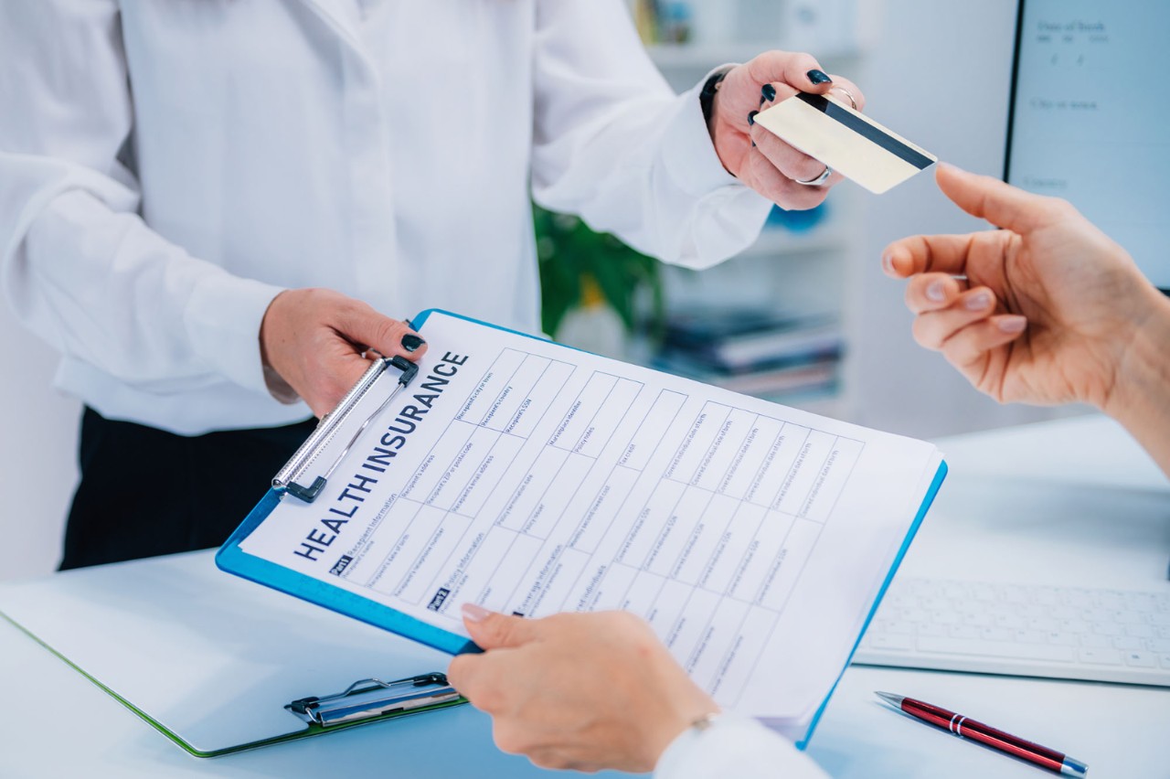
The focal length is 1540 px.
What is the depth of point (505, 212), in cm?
116.9
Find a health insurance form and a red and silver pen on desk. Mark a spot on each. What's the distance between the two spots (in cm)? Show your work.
Health insurance form: at (615, 509), depth ~ 80.9 cm
Red and silver pen on desk: at (986, 735), depth ~ 81.9 cm
Offset across the image ~ 23.1 cm
Depth offset = 81.9 - 80.9 = 1.0 cm
Distance = sqrt(offset across the image**2 + depth offset**2) = sqrt(23.1**2 + 1.0**2) = 23.1 cm
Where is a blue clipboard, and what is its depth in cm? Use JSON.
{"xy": [426, 631], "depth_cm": 76.3}
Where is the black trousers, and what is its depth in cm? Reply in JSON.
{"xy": [166, 488], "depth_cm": 112.8}
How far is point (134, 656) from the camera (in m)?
0.895
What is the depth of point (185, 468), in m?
1.124
